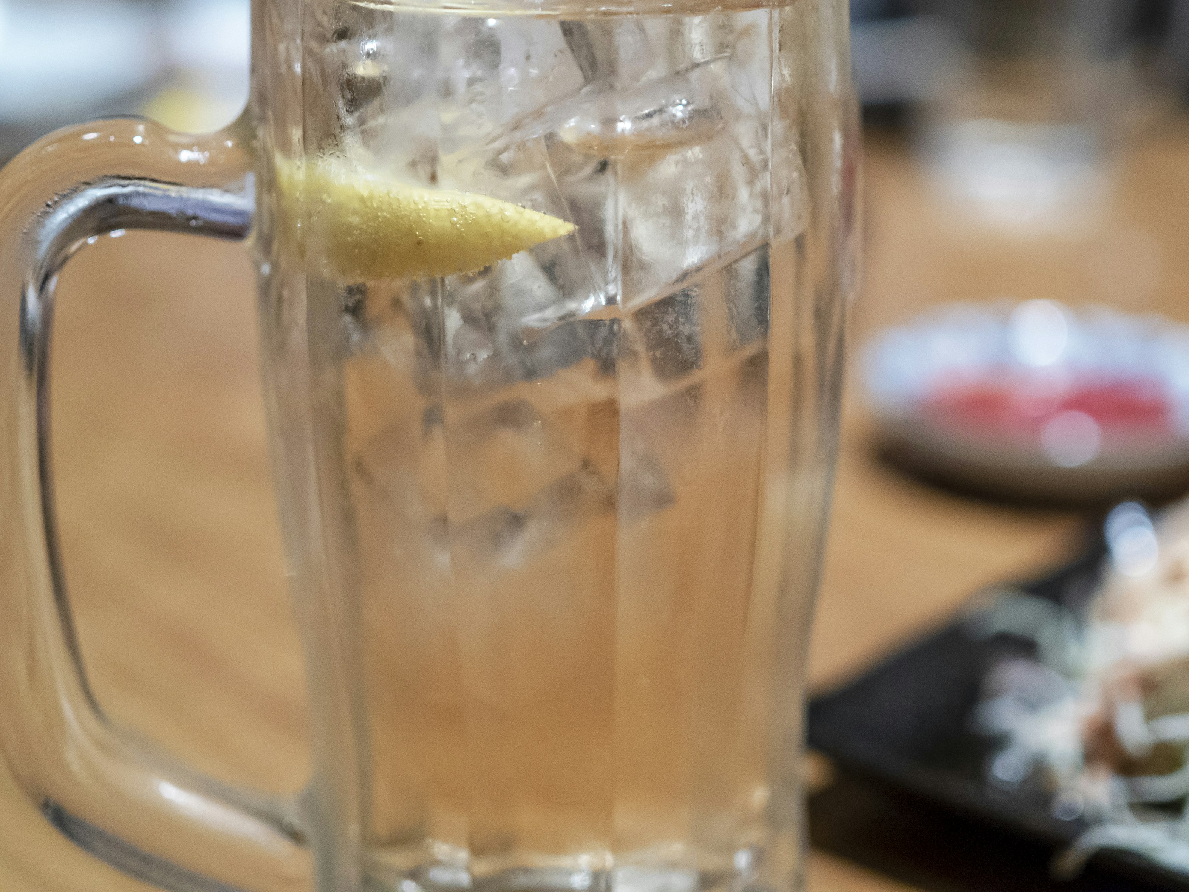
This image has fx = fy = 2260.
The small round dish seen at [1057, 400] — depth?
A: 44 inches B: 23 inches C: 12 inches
B
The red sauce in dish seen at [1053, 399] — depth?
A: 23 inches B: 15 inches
A
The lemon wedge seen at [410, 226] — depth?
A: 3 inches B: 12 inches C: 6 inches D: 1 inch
B
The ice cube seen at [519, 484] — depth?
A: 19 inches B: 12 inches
B
